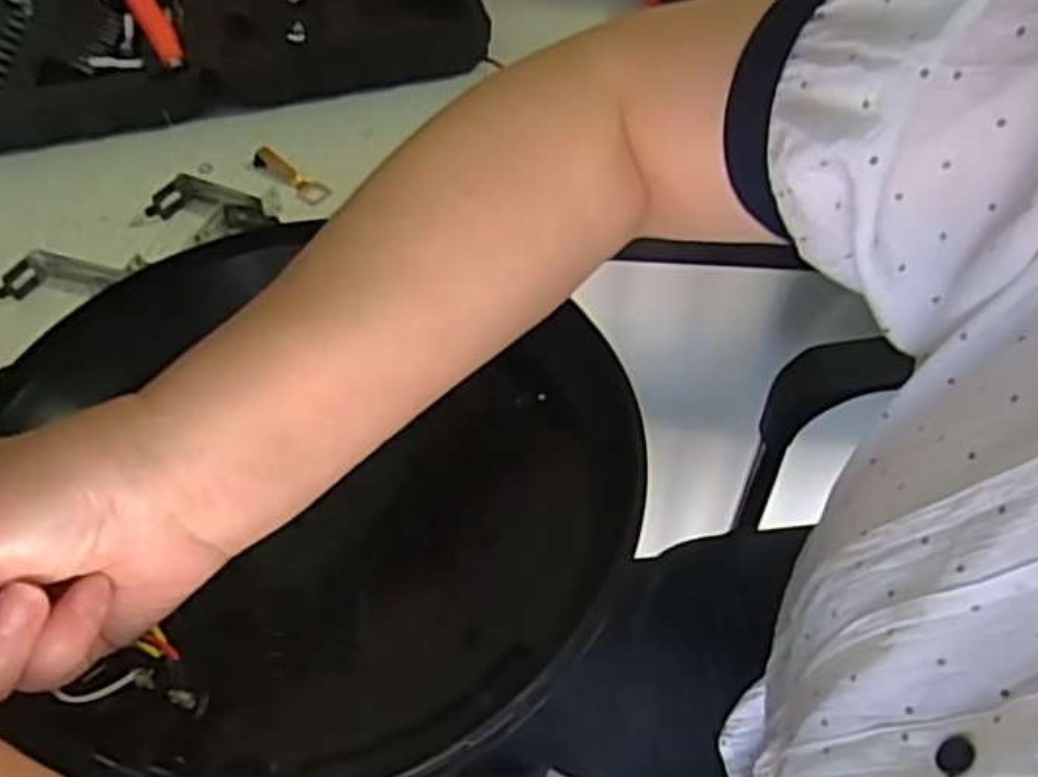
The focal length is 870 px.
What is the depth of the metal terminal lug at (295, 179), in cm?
48.2
